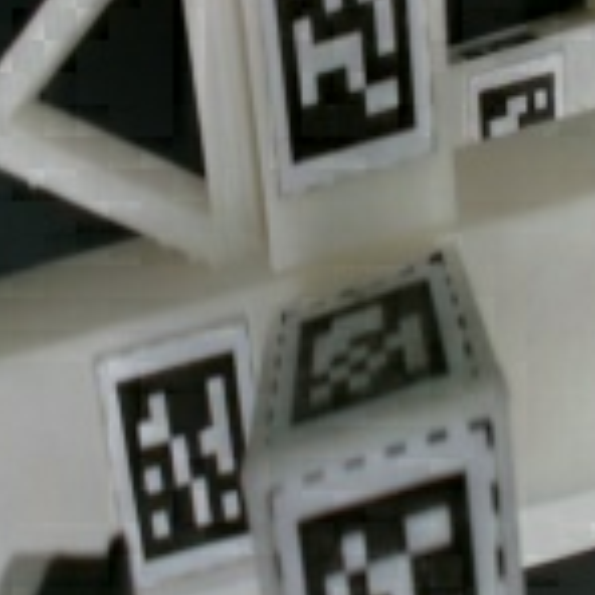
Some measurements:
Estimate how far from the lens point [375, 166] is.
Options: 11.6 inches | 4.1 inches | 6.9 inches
4.1 inches
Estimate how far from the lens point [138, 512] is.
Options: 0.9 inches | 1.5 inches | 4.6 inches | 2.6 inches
4.6 inches
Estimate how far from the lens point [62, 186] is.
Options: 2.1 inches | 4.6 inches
4.6 inches
